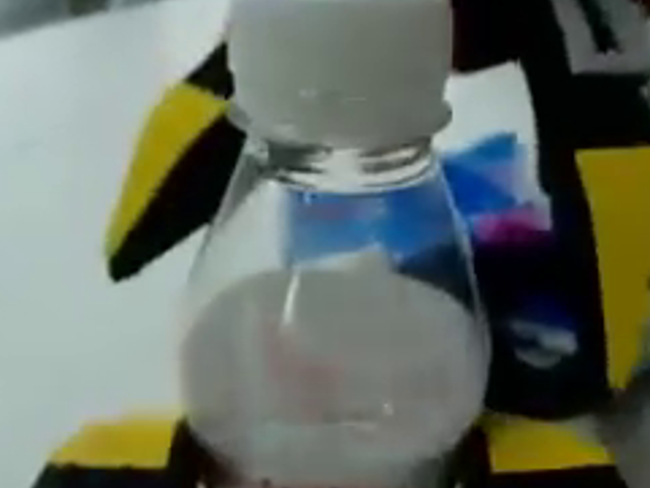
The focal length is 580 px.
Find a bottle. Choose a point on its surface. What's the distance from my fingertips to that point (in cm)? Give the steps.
Where the fingertips would meet: at (312, 395), depth ≈ 12.4 cm
Bottle: at (334, 348), depth ≈ 8.1 cm
Forward = object depth - fingertip depth = 8.1 - 12.4 = -4.3 cm
Right of the fingertips ≈ 0.4 cm
Down from the fingertips ≈ -2.5 cm
Total distance = √(forward² + right² + down²) = √((-4.3)² + 0.4² + (-2.5)²) = 5.0 cm
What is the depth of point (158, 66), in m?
0.788
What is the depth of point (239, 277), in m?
0.085
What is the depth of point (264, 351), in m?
0.083
